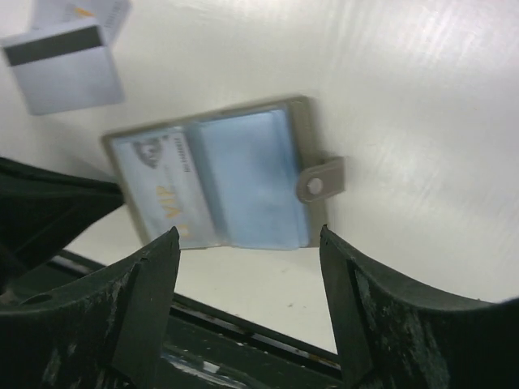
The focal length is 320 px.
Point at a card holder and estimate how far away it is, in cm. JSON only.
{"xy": [220, 176], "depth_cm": 21.5}
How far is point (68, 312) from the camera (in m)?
0.064
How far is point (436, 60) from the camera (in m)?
0.171
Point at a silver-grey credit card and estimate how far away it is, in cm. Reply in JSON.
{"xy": [157, 168], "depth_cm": 22.8}
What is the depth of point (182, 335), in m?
0.320
